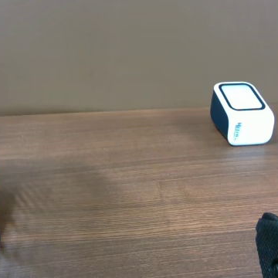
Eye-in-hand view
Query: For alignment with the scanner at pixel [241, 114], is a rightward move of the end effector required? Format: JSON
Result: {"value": true}
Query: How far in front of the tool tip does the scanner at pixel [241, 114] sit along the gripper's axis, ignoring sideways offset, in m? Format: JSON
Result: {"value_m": 0.356}
